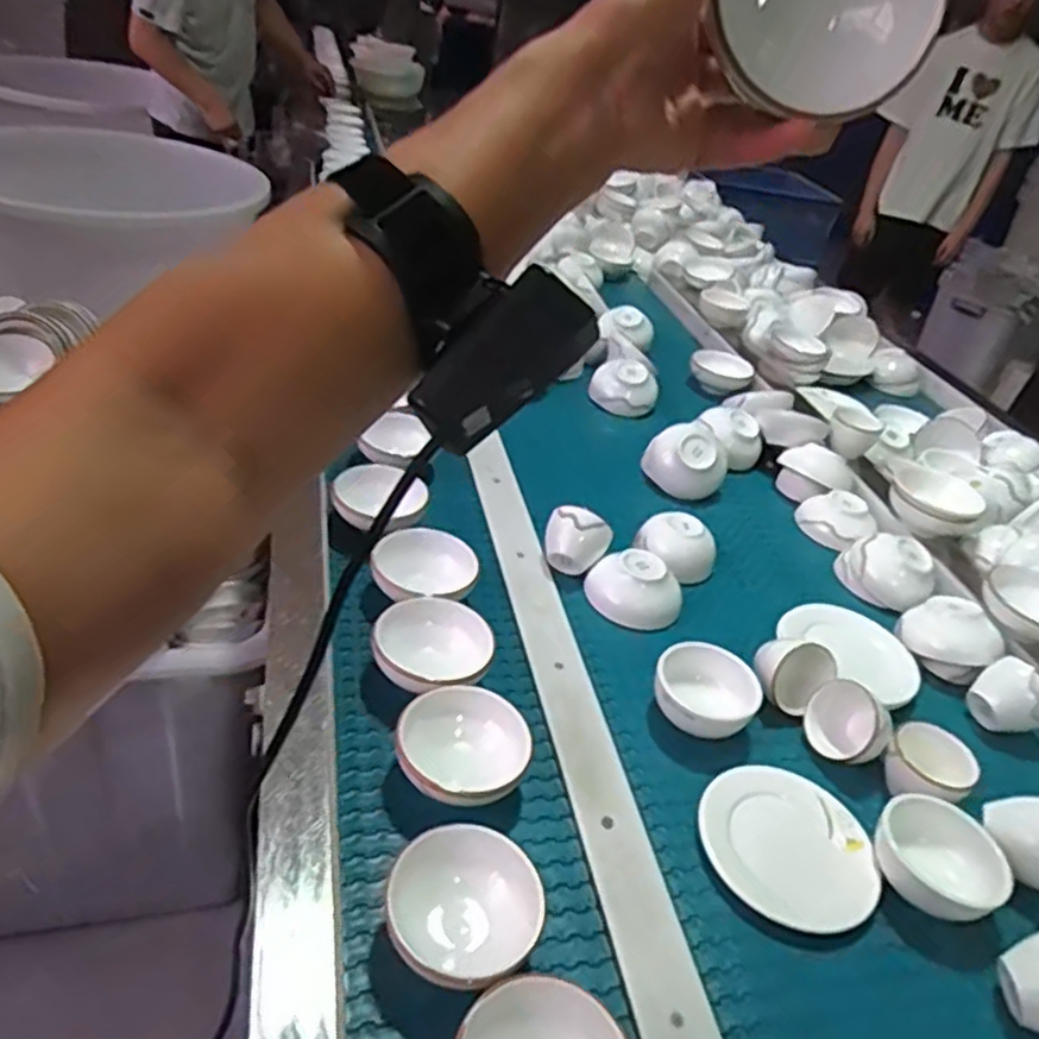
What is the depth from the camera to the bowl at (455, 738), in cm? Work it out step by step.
Edges: (394, 746), (533, 746)
True span across the view ≈ 11.6 cm
Span in the image = 533 - 394 = 139 px
Focal length ≈ 810 px
Depth = focal length · true span / span in the image = 810 · 11.6 / 139 = 67.6 cm
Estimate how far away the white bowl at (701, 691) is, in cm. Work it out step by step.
Edges: (654, 693), (763, 693)
True span across the view ≈ 10.5 cm
Span in the image = 763 - 654 = 109 px
Depth = focal length · true span / span in the image = 810 · 10.5 / 109 = 78.0 cm
